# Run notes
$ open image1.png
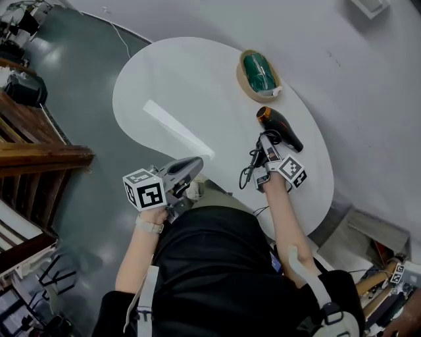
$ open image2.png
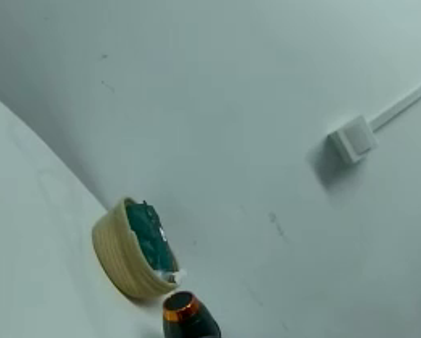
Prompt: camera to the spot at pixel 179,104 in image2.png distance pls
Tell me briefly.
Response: Roughly 58.8 cm from the viewpoint.

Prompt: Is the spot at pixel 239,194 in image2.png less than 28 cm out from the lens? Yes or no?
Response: No

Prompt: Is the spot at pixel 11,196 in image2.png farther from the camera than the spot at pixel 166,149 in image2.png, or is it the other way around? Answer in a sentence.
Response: That would be the spot at pixel 166,149 in image2.png.

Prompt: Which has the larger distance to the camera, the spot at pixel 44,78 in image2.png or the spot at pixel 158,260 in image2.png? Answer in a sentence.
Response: The spot at pixel 44,78 in image2.png sits farther back.

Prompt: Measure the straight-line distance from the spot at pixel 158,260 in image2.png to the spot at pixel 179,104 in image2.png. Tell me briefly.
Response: Estimated: 36.1 cm.

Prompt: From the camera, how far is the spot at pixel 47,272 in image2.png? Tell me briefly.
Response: About 30.3 cm from the camera.

